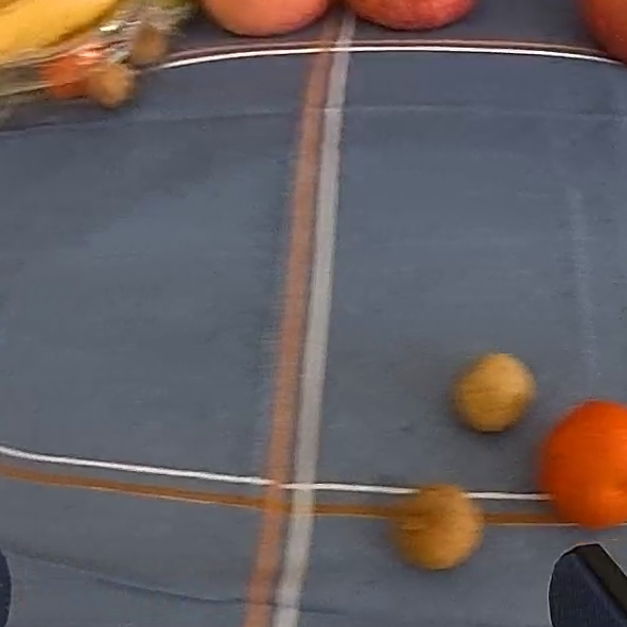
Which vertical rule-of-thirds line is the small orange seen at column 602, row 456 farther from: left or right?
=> left
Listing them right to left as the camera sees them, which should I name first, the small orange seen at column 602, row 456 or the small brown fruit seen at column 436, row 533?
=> the small orange
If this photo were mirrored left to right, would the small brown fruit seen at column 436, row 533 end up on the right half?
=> no
